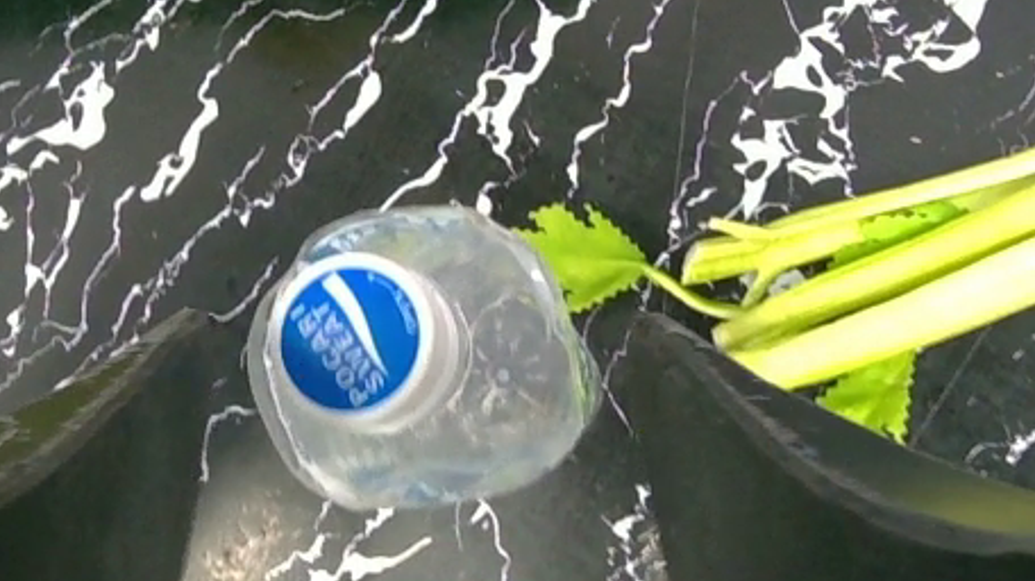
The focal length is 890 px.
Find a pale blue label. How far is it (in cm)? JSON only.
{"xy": [352, 337], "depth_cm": 14.9}
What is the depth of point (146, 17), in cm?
40.4
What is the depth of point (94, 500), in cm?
9.7
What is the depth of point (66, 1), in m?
0.415
